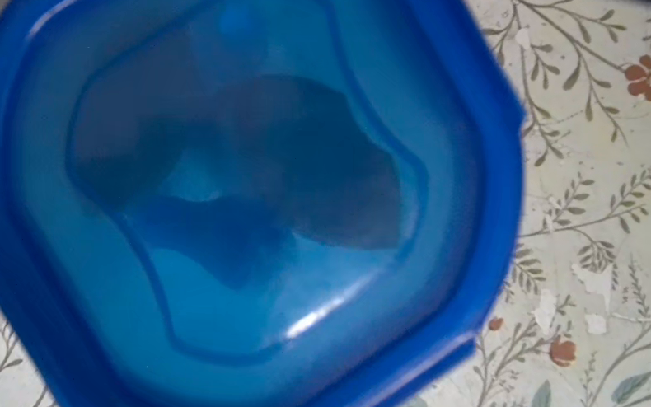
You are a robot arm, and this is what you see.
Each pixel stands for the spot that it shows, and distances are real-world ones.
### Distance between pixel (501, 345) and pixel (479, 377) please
0.016 m

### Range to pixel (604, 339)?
0.282 m

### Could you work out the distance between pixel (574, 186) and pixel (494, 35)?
0.070 m

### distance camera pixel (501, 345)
0.267 m

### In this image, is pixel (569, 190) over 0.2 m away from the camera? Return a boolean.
true

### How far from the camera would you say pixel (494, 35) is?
0.255 m

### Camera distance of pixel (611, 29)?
0.271 m

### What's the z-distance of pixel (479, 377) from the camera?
0.265 m

